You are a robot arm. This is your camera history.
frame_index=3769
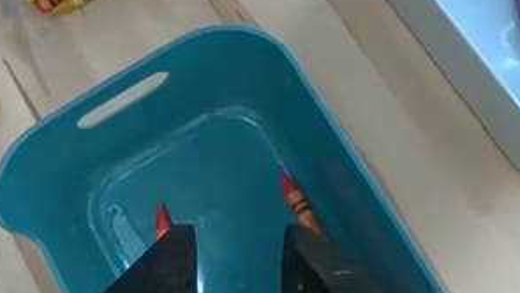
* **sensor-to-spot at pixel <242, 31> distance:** 9.3in
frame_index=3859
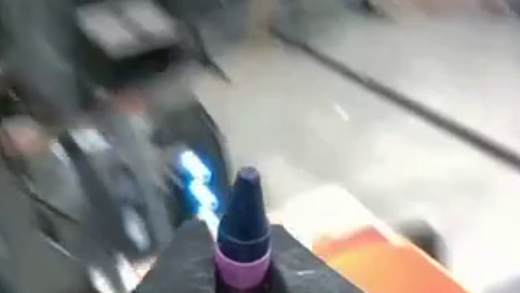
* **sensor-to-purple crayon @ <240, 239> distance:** 3.6in
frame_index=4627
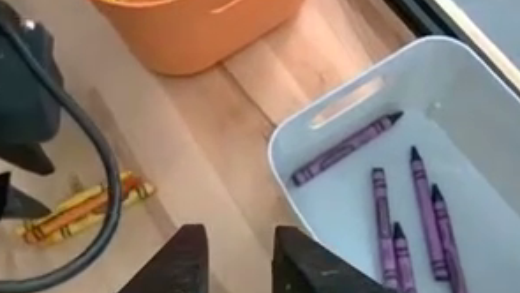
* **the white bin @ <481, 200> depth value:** 15.5in
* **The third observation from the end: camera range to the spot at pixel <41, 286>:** 11.9in
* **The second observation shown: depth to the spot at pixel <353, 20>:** 174.7in
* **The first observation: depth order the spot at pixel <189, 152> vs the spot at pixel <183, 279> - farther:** the spot at pixel <189, 152>
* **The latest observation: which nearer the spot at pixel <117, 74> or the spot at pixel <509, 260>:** the spot at pixel <509, 260>
